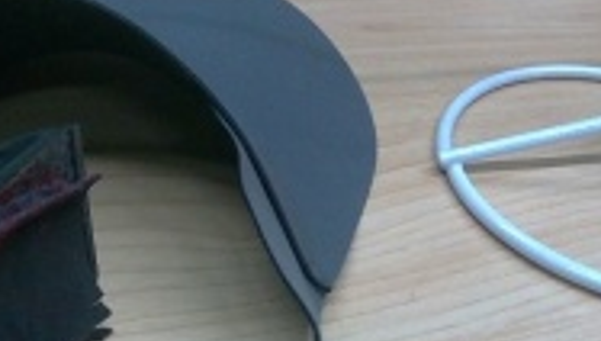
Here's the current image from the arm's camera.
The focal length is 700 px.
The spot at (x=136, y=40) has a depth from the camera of 17.2 cm.
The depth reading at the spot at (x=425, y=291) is 19.2 cm.
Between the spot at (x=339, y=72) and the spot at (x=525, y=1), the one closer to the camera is the spot at (x=339, y=72).
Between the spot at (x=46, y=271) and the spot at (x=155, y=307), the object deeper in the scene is the spot at (x=155, y=307).
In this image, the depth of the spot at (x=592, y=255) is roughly 20.2 cm.
